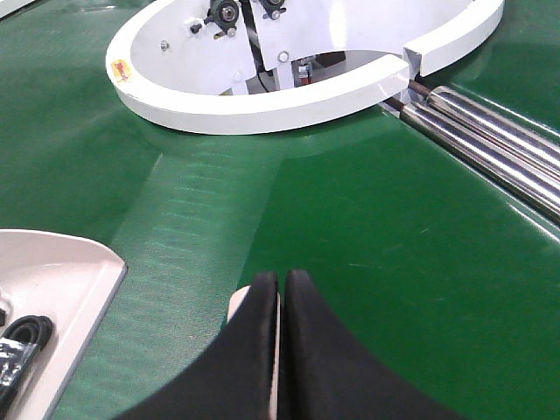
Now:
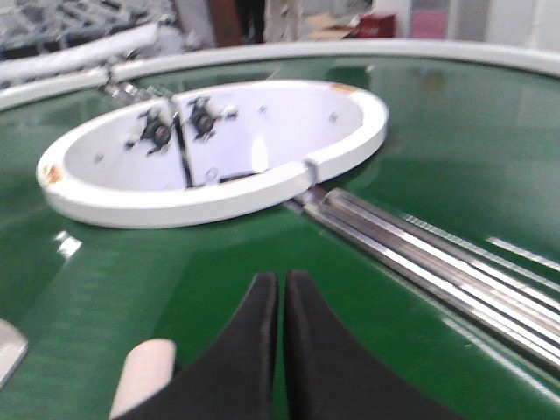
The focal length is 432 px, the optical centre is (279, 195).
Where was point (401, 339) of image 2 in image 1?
[532, 283]
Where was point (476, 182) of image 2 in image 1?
out of view
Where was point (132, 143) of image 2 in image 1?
[197, 28]
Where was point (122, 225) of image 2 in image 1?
[201, 131]
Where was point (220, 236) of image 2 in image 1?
[308, 146]
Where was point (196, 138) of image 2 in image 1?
[266, 17]
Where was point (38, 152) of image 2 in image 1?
[104, 41]
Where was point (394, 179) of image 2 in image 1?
[516, 71]
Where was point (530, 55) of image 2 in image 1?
out of view
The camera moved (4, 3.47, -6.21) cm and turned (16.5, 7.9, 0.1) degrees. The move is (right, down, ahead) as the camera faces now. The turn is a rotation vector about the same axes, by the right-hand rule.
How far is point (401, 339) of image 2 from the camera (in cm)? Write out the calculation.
Match in image 1: (532, 283)
Lens distortion: small
Without the rotation = (532, 283) rotated by (-16.5, -7.9, -0.1) degrees = (479, 413)
Parallax in x = 479 − 401 = 78 px
Pixels from centre = 479 − 279 = 200 px
Depth = (focal length × move right − pixels from centre × move ahead) / parallax = (432 × 4 − 200 × (-6.21)) / 78 = (1728 − (-1242)) / 78 = 2970 / 78 = 38.1 cm
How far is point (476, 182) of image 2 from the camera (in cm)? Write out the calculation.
Match in image 1: out of view, so can't triangulate
Depth by eye ≈ 62.7 cm
